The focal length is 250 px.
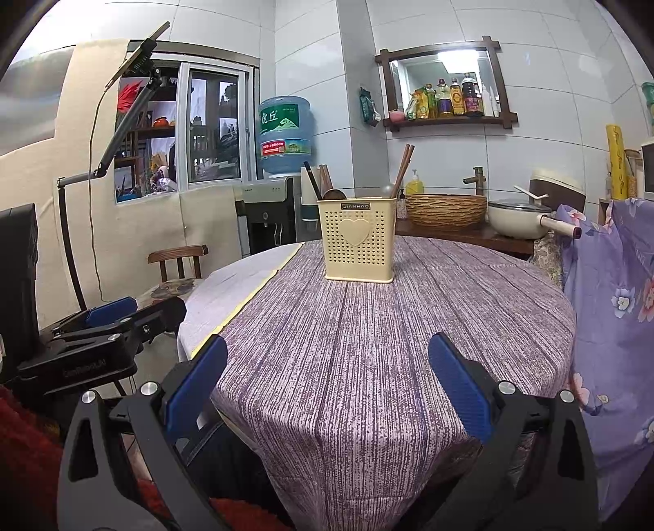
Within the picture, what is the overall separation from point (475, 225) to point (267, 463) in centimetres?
106.0

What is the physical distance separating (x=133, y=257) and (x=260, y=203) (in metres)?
0.633

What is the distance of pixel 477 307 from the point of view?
0.330 metres

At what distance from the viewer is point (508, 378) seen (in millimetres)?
182

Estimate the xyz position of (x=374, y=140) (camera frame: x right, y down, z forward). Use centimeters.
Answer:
(25.6, -67.6, 124.9)

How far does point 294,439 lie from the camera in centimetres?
17.6

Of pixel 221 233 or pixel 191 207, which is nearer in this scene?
pixel 191 207

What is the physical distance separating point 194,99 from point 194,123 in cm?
13.6

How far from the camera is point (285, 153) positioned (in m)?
1.056

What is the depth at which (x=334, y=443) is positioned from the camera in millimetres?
160

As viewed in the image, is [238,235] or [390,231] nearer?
[390,231]

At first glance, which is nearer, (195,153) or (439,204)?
(439,204)

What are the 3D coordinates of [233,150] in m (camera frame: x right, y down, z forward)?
(-0.516, -0.617, 1.204)

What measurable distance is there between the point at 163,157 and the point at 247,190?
515 mm

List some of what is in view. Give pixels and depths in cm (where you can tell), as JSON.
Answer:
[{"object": "metal spoon", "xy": [387, 190]}, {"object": "dark-handled utensil", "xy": [312, 180]}, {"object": "wooden spoon", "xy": [333, 193], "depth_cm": 47.6}]

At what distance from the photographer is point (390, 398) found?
194 mm

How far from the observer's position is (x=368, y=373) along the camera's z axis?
230 millimetres

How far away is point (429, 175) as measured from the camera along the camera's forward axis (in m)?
1.270
